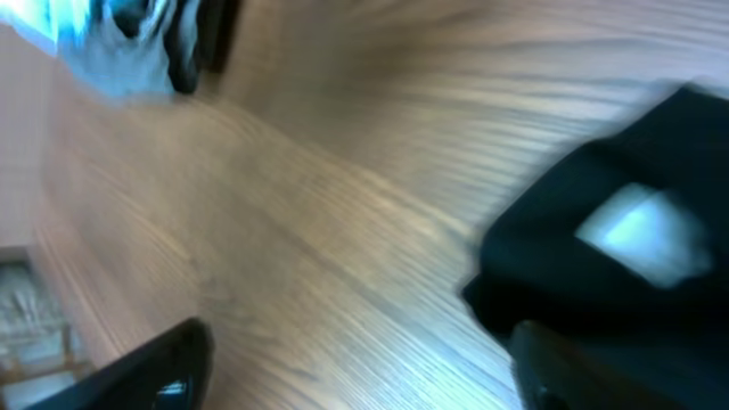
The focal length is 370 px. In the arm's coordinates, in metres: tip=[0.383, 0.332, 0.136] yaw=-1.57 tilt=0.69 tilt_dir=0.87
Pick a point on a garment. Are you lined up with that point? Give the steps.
Garment: pixel (649, 328)
Spot straight below the gripper: (489, 263)
Error right in the picture ≈ 0.074 m
Error up in the picture ≈ -0.024 m
Picture right, in the arm's axes = (cos(yaw), sin(yaw)) = (cos(-1.57), sin(-1.57)) = (0.001, -1.000)
Picture up, in the arm's axes = (-sin(yaw), cos(yaw)) = (1.000, 0.001)
Move = error right × picture right + error up × picture up = 0.074 × (0.001, -1.000) + (-0.024) × (1.000, 0.001) = (-0.024, -0.074) m
Goal = tip + move = (0.383, 0.332) + (-0.024, -0.074) = (0.359, 0.258) m
Distance to move = √((-0.024)² + (-0.074)²) = 0.078 m
Lined up (within 0.02 m)? 0.078 ≥ 0.02, so no
